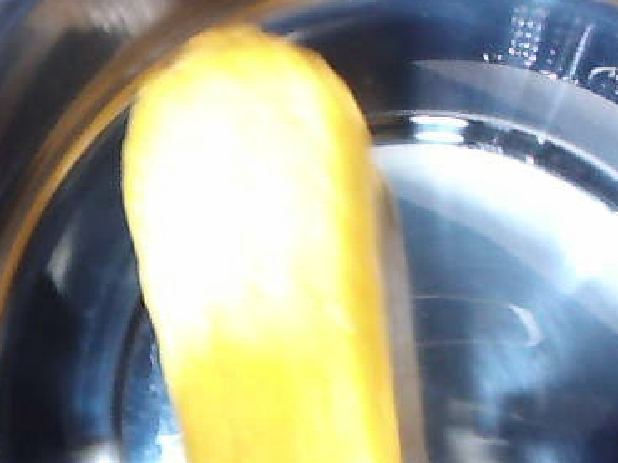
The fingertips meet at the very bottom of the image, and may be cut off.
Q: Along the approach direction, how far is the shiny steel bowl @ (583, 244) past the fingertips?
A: About 4.5 centimeters, forward only.
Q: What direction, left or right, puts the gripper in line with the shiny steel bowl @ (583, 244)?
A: Right, judging by the image.
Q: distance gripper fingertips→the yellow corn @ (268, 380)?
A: Approximately 3.9 centimeters.
